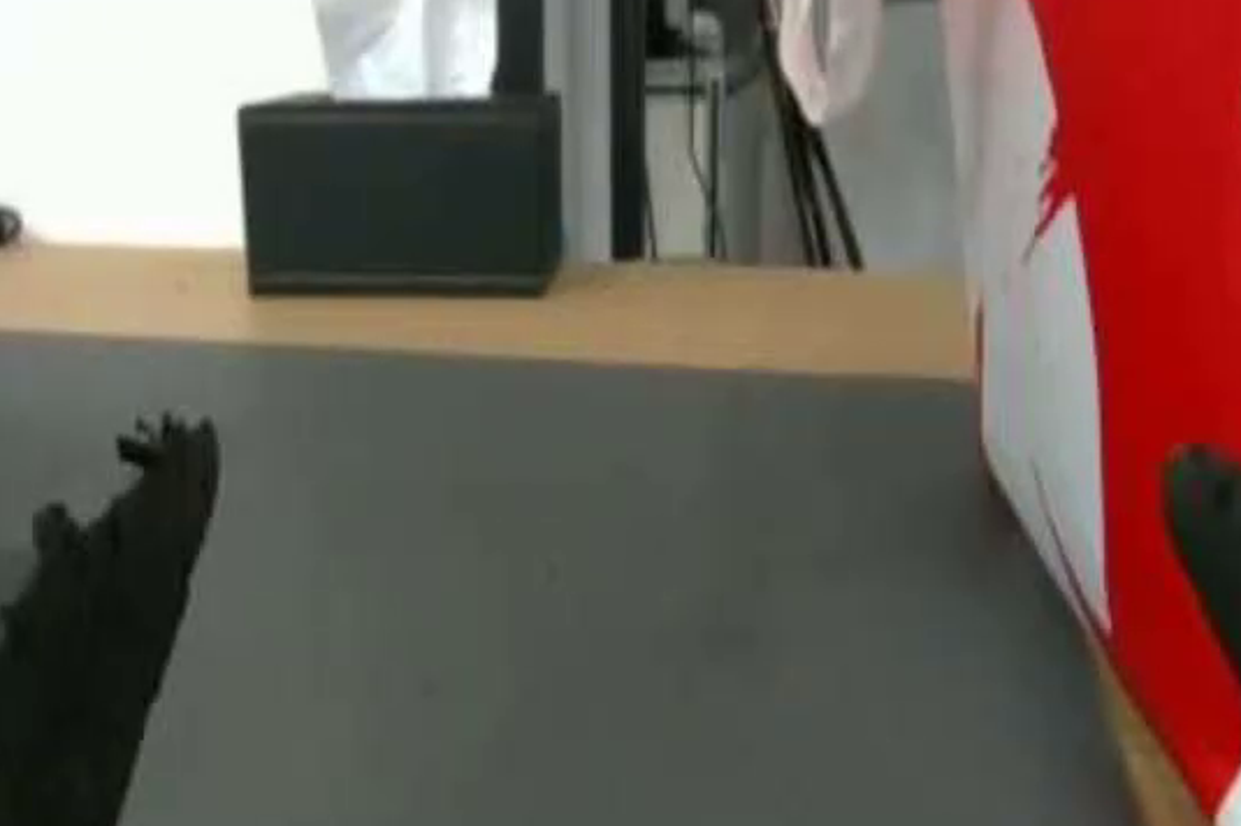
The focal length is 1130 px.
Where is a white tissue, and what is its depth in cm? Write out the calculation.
Location: (407, 24)
Opposite edges: (318, 23), (495, 23)
Apparent size = 495 − 318 = 177 px
Physical size ≈ 12.0 cm
Distance from the camera = focal length × physical size ÷ apparent size = 1130 × 12.0 ÷ 177 = 76.6 cm
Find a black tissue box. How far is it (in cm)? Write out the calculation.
Location: (369, 198)
Opposite edges: (245, 196), (560, 193)
Apparent size = √((560 − 245)² + (196 − 193)²) = 315 px
Physical size ≈ 21.0 cm
Distance from the camera = focal length × physical size ÷ apparent size = 1130 × 21.0 ÷ 315 = 75.3 cm
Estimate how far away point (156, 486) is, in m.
0.12
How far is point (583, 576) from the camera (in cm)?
39.0
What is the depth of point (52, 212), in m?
0.96
